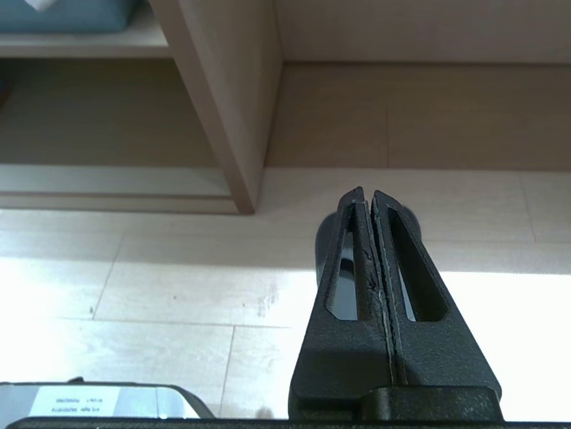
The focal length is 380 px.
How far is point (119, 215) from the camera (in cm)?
87.5
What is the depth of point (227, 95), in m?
0.644
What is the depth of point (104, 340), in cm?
72.9
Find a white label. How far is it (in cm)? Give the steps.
Position in the image: (63, 401)
Endpoints: (34, 400), (116, 400)
Span in the image = 116 − 34 = 82 px
Real span ≈ 9.9 cm
Depth = focal length × real span ÷ span in the image = 380 × 9.9 ÷ 82 = 45.9 cm
